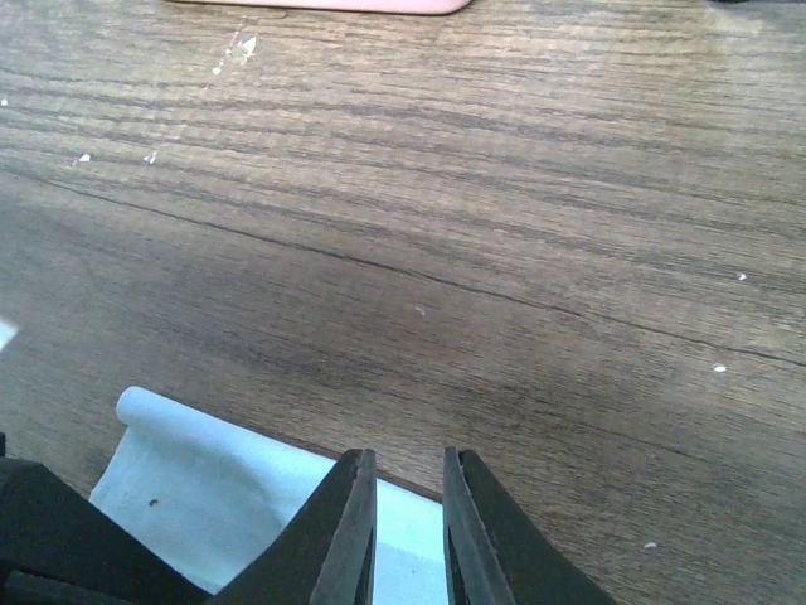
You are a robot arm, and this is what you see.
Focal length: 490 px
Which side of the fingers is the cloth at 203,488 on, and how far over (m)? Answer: Left 0.062 m
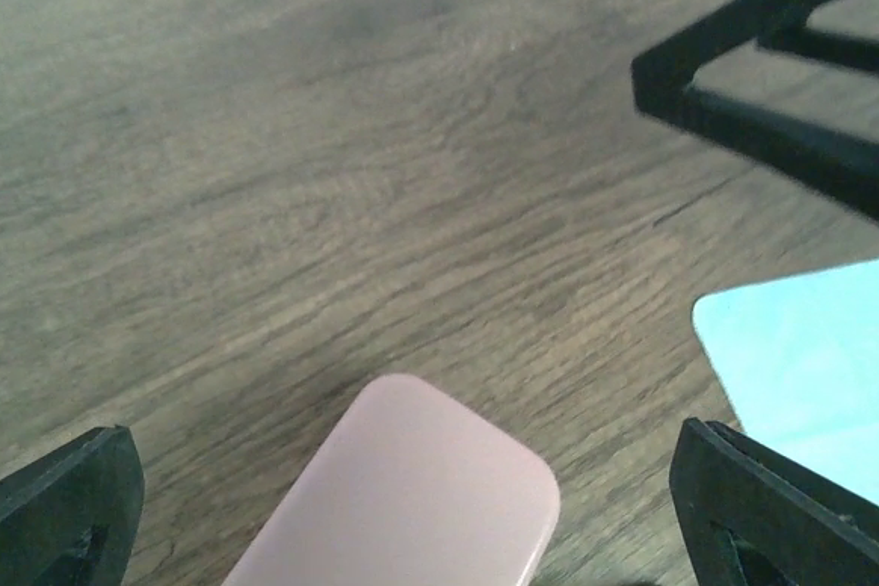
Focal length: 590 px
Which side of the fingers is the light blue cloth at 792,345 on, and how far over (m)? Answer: Right 0.154 m
